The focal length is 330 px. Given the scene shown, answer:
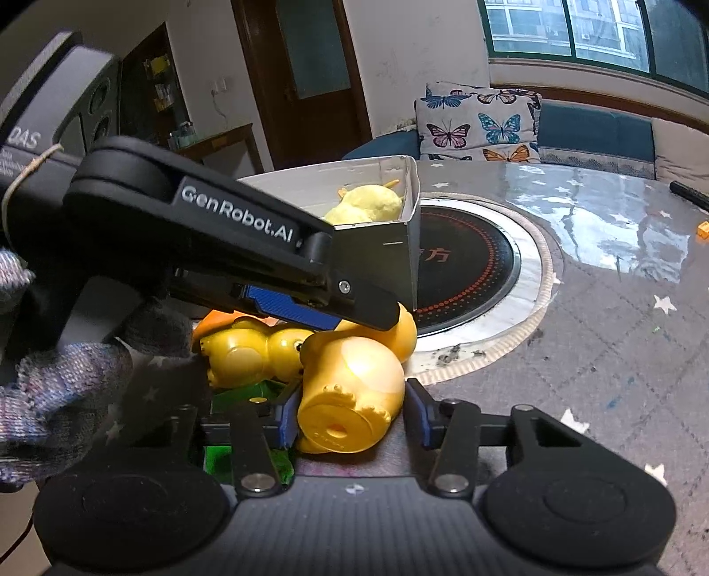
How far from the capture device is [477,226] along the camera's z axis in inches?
12.79

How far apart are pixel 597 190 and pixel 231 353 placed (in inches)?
19.36

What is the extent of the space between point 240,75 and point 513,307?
8.830 feet

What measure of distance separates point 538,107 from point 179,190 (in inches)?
69.40

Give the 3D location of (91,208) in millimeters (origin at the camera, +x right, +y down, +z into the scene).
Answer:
(-71, -27, 65)

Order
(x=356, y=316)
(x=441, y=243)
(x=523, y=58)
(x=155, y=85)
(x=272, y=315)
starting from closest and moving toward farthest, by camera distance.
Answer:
(x=356, y=316) → (x=272, y=315) → (x=441, y=243) → (x=523, y=58) → (x=155, y=85)

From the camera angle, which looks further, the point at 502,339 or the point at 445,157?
the point at 445,157

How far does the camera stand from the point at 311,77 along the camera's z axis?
2.072 meters

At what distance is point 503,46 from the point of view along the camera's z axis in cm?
165.5

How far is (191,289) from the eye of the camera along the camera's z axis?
0.154m

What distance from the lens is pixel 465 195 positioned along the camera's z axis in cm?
39.0

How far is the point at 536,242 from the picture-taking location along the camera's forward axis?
275 millimetres

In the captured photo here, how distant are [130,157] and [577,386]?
218 millimetres

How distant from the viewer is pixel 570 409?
14.0 cm

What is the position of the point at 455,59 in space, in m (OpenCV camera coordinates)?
(0.588, -1.433, 1.444)

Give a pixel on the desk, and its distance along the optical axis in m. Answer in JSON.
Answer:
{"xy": [598, 337], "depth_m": 0.170}

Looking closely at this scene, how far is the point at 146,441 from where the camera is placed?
0.064 m

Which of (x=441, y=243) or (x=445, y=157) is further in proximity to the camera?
(x=445, y=157)
